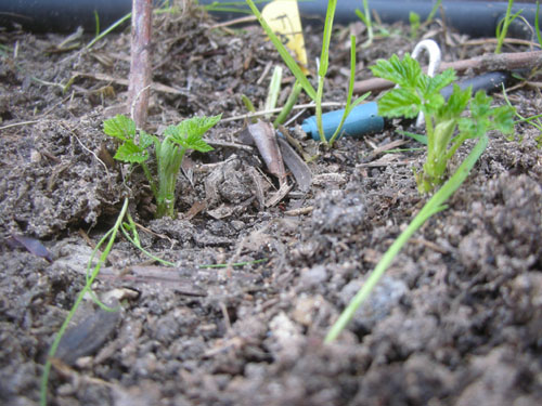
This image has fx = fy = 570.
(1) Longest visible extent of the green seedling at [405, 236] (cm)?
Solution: That's around 8.7 cm.
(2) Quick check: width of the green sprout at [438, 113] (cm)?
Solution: My estimate is 4.6 cm.
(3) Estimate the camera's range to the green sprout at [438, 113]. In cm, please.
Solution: The depth is 21.1 cm.
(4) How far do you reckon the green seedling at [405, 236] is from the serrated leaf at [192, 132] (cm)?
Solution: Best guess: 10.6 cm.
